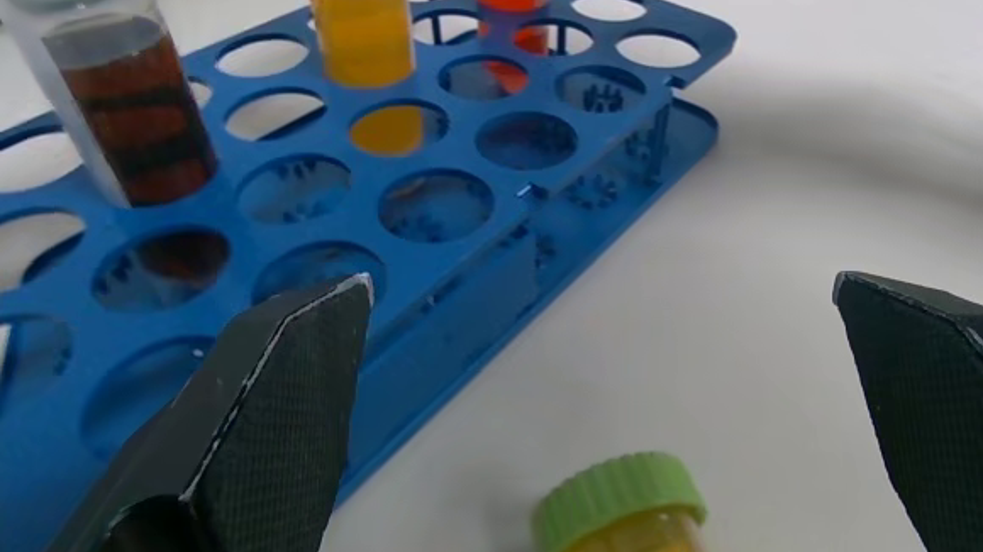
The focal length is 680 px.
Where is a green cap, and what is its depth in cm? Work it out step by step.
Pixel: (617, 503)
Opposite edges: (535, 536), (690, 478)
Span in pixels = sqrt((690 - 535)^2 + (536 - 478)^2) = 165 px
Physical span ≈ 3.5 cm
Depth = focal length * physical span / span in pixels = 680 * 3.5 / 165 = 14.4 cm
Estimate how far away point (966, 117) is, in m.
0.28
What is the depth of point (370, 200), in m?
0.17
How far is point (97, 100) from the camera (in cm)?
15.3
